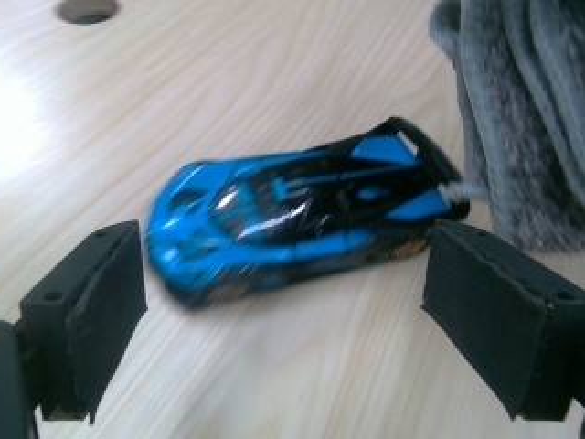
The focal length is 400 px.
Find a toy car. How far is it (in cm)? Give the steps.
Position in the image: (265, 222)
Endpoints: (148, 246), (456, 171)
Size in the image = sqrt((456 - 148)^2 + (246 - 171)^2) = 317 px
Actual size ≈ 15.0 cm
Distance = focal length * actual size / size in the image = 400 * 15.0 / 317 = 18.9 cm
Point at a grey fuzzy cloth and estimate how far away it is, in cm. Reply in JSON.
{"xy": [540, 52], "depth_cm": 12.7}
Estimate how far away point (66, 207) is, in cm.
20.6
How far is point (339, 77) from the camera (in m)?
0.283
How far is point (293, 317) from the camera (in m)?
0.179
